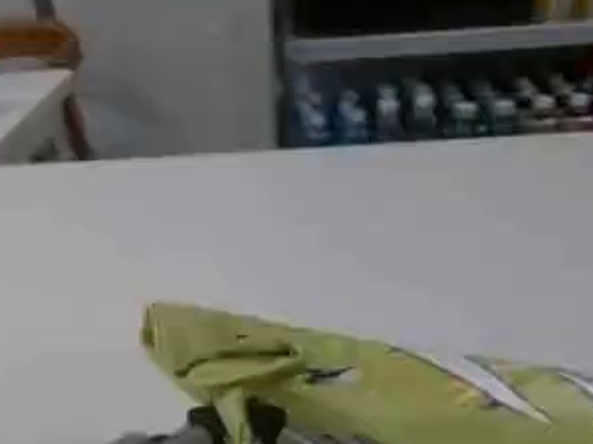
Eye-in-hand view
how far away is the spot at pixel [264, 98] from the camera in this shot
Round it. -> Somewhere near 189 cm.
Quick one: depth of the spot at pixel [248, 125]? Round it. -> Looks like 193 cm.
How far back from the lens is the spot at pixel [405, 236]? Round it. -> About 46 cm from the camera.
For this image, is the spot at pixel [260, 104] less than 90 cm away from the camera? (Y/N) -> N
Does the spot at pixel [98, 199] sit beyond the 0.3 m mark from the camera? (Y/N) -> Y
